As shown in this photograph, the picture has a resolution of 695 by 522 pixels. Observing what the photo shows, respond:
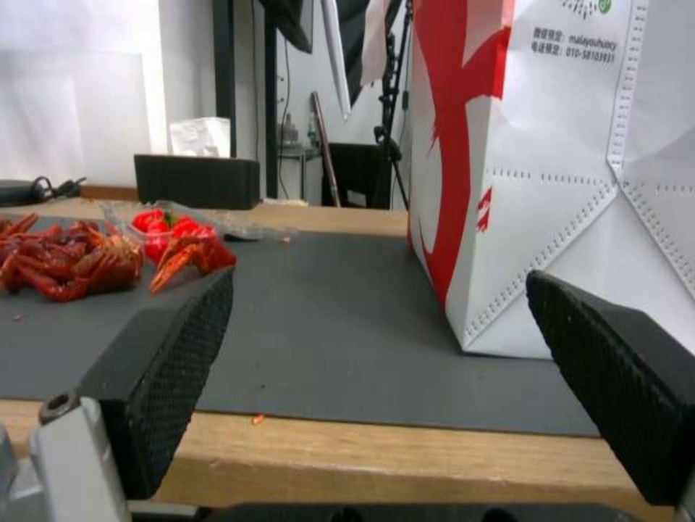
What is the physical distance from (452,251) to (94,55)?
83.3cm

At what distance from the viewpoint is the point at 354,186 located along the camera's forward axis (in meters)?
2.677

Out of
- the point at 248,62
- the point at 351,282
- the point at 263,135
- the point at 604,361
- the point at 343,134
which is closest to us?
the point at 604,361

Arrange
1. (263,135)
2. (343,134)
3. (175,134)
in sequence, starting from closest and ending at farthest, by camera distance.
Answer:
(175,134) < (263,135) < (343,134)

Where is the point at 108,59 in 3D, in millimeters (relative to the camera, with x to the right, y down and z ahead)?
(-506, -317, 732)

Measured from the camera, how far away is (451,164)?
276 millimetres

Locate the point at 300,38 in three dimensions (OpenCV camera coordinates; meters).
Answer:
(-0.187, -0.654, 1.380)

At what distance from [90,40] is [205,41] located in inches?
11.12

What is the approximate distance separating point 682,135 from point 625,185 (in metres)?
0.040

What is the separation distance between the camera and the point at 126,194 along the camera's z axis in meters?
0.792

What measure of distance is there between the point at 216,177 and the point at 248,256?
34.0cm

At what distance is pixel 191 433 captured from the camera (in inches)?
7.14

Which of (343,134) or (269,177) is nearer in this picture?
(269,177)

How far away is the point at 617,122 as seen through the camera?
22.6 cm

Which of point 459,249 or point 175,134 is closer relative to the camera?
point 459,249

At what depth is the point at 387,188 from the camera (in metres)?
2.248

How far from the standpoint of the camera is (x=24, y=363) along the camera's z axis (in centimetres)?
22.8

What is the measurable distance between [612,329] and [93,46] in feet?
3.356

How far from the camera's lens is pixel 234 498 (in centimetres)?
17.2

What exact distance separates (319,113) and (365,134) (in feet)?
1.206

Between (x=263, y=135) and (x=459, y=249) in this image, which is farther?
(x=263, y=135)

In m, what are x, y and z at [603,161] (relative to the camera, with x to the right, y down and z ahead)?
(0.170, -0.048, 0.229)

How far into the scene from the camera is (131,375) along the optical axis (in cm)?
7.4
